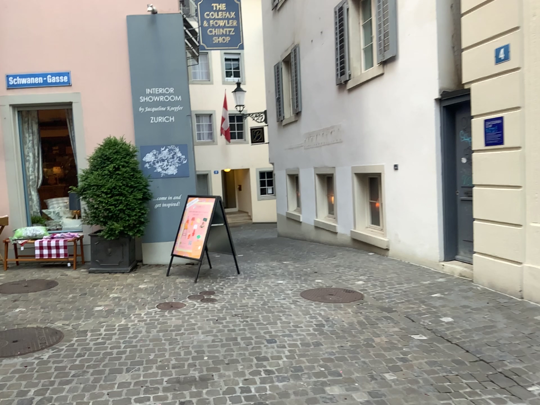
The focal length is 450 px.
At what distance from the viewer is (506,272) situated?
4.61 metres

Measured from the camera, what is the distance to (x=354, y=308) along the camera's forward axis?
14.5ft

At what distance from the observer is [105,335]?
12.0 ft

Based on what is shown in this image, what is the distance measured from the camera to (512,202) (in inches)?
178

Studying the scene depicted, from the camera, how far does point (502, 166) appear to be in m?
4.76

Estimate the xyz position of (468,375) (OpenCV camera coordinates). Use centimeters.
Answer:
(133, 114, 296)

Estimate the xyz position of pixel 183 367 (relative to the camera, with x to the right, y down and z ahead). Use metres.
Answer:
(-0.56, 1.12, 3.06)

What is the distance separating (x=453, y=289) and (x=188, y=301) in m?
2.88

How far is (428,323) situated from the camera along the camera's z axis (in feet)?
12.9

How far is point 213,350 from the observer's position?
3.35m

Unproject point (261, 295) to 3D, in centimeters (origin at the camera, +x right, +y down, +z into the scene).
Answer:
(-4, 101, 489)

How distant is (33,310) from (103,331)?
1.12 m

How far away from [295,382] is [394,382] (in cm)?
63

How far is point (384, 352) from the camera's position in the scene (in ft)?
10.9

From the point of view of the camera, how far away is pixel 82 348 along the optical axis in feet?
11.1
